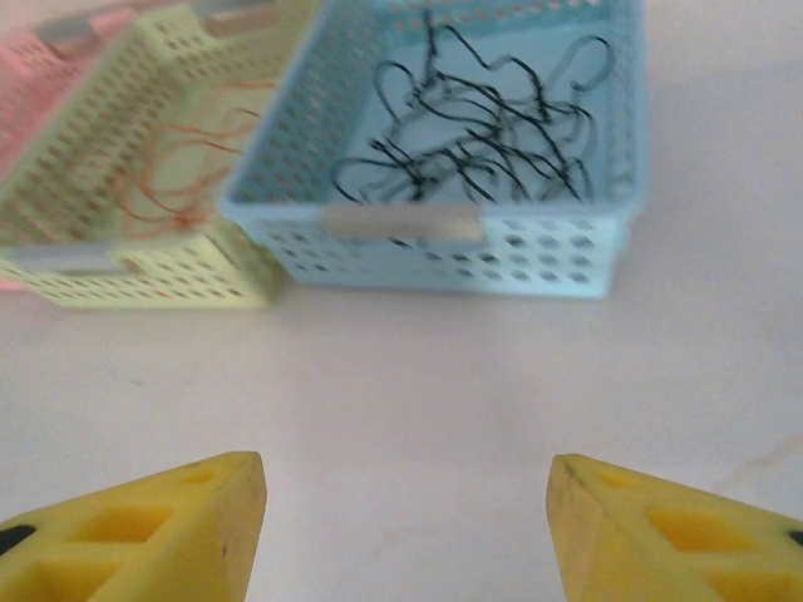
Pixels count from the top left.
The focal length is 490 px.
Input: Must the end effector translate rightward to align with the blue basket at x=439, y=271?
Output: yes
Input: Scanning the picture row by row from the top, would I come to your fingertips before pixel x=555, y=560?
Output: yes
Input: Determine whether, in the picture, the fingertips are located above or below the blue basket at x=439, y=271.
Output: below
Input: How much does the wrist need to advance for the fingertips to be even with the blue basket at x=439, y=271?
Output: 18 centimeters
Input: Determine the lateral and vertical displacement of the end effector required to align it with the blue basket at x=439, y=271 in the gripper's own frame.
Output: right by 2 centimeters, down by 3 centimeters
